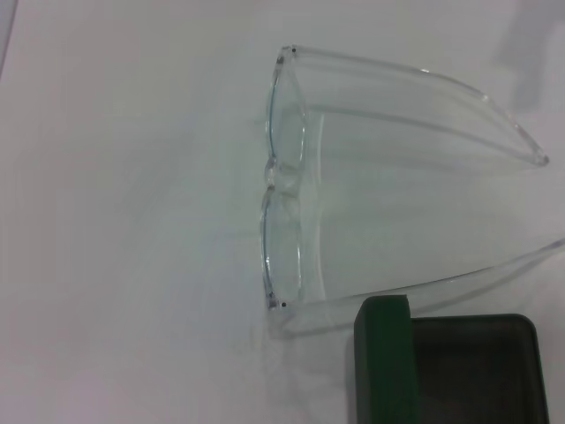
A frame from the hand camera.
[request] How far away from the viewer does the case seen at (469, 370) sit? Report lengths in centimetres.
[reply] 25.5 centimetres
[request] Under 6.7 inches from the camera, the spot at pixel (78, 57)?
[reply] no
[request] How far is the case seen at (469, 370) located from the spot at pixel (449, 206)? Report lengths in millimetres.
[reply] 83 millimetres
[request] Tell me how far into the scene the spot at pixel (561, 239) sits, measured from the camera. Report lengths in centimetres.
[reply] 26.2 centimetres
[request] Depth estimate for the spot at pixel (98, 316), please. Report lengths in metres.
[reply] 0.337 metres
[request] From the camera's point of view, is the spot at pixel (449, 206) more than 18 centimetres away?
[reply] yes
